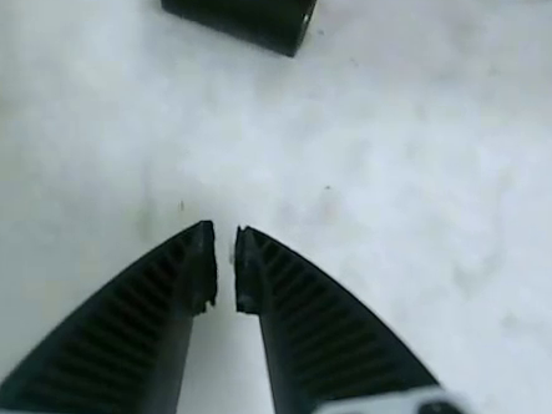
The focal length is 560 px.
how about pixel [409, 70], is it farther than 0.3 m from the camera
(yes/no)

No

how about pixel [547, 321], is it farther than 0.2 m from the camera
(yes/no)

No

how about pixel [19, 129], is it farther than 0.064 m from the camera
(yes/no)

Yes

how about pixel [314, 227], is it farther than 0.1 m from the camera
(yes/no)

Yes

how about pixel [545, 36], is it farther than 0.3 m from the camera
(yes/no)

No

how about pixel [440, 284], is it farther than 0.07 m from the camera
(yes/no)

Yes

